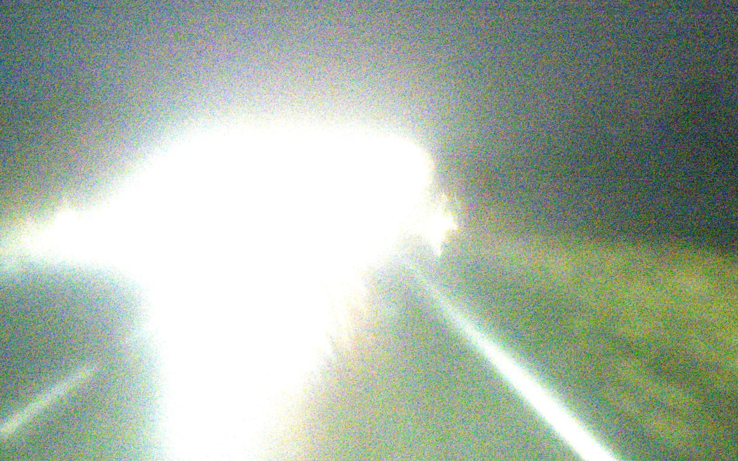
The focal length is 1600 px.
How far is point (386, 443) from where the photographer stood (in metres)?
9.66

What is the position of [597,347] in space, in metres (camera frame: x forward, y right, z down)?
(16.42, 2.34, 1.18)

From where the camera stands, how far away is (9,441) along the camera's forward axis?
10.1 m

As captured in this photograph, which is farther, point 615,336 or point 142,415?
point 615,336

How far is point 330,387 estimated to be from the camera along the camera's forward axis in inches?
501

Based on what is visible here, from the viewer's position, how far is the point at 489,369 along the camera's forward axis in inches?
557

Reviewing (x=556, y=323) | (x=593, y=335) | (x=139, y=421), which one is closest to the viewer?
(x=139, y=421)

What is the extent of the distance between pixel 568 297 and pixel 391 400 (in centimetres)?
1384

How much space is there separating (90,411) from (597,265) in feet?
63.7

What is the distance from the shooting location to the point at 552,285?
28075 millimetres

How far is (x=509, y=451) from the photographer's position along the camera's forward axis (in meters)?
9.66

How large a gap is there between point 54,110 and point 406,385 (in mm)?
46354

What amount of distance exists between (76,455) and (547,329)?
948 cm

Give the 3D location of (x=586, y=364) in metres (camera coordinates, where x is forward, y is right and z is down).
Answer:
(14.43, 1.95, 1.20)

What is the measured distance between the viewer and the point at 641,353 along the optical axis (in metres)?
16.9

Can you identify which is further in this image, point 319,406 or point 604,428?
point 319,406

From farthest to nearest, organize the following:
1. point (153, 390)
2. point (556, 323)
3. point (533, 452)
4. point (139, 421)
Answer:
1. point (556, 323)
2. point (153, 390)
3. point (139, 421)
4. point (533, 452)

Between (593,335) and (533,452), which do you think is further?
(593,335)

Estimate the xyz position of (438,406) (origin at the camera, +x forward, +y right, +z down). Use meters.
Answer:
(11.60, 0.50, 1.26)

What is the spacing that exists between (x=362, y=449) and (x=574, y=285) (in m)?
18.3

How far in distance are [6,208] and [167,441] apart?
122 feet

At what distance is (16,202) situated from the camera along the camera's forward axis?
45.9 metres

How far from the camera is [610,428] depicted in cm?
1021
